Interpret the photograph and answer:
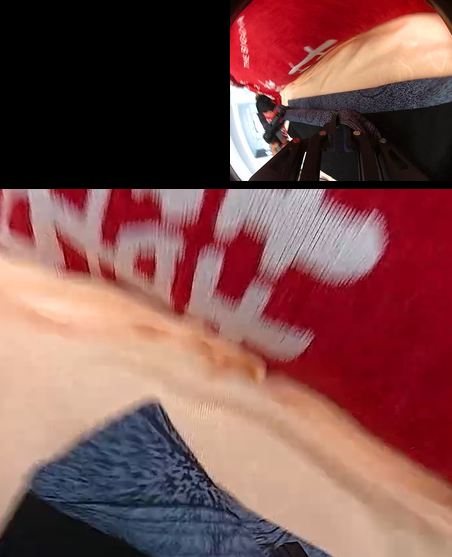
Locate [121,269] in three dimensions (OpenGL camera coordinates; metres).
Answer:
(-0.050, 0.052, -0.197)

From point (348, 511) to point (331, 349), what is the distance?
3.54 inches

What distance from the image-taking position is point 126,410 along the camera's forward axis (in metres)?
0.20

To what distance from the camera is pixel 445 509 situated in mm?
228

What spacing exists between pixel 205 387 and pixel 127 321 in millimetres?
54

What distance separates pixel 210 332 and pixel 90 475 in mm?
92

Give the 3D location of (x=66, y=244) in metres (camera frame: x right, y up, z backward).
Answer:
(-0.078, 0.068, -0.192)

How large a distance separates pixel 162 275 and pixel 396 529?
18.9cm

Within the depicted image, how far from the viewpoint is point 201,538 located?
0.546 ft

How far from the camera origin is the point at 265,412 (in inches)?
8.66

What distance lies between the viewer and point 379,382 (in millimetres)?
186

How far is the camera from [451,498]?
230 millimetres

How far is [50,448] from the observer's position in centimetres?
17.8

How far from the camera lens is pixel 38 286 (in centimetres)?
21.1

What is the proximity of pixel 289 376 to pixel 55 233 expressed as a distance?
0.14 meters

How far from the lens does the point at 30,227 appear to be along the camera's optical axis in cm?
18.9

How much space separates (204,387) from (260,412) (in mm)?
33

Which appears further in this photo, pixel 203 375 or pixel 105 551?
pixel 203 375

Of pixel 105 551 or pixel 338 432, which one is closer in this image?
pixel 105 551

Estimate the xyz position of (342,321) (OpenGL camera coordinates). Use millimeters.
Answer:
(51, 22, -172)
